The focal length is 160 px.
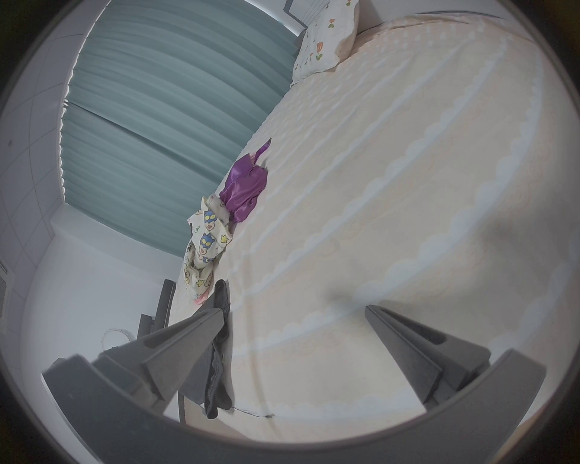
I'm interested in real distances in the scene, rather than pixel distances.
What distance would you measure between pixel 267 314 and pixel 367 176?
0.193 meters

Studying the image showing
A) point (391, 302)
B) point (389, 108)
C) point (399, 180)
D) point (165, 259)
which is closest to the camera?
point (391, 302)

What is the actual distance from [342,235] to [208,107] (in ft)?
5.422

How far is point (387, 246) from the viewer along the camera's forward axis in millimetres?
106

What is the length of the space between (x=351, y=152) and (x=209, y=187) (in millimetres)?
1812

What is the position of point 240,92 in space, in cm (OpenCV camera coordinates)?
(-42.9, -121.7, 104.9)

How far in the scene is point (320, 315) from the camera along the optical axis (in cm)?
12.6

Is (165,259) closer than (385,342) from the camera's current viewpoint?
No

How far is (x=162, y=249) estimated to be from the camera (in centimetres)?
216.7

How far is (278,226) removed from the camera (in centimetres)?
23.6

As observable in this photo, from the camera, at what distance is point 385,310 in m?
0.074

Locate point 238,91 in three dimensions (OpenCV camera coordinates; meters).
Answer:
(-0.446, -1.221, 1.039)

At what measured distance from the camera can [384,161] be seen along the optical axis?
0.438ft

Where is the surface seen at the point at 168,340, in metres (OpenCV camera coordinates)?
(-0.052, 0.046, 0.048)

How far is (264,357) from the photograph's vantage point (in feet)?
0.491

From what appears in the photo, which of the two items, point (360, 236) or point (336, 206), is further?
point (336, 206)

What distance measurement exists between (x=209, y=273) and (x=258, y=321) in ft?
0.864

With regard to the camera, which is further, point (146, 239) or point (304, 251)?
point (146, 239)

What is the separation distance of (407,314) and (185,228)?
245.8 cm

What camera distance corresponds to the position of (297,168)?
263 millimetres

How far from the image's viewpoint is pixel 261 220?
288 millimetres

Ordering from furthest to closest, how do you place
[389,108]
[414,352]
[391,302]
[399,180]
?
[389,108]
[399,180]
[391,302]
[414,352]

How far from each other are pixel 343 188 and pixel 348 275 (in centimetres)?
9.6
